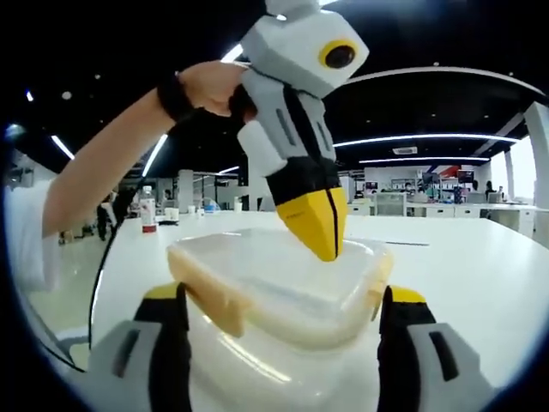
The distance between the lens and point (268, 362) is 95 mm.
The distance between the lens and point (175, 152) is 4420 mm.
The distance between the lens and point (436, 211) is 1523 mm.
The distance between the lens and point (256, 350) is 107 mm.
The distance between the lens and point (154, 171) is 4511 mm.
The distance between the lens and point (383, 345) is 56 mm.
